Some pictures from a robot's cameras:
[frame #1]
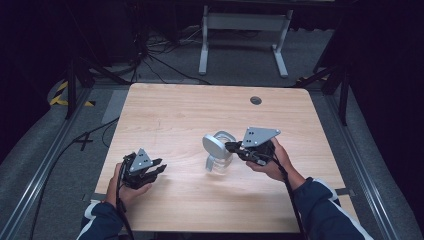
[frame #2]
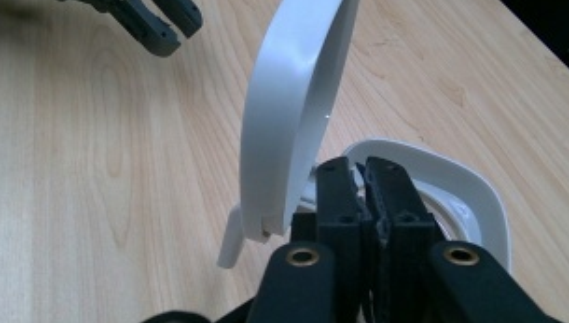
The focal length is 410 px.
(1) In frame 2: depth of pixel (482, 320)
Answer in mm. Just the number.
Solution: 53
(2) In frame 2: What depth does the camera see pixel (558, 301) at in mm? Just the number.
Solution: 253
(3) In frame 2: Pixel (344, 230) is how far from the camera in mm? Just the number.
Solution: 76
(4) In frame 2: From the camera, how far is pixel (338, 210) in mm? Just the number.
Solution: 82
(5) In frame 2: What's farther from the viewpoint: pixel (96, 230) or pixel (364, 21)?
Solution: pixel (364, 21)
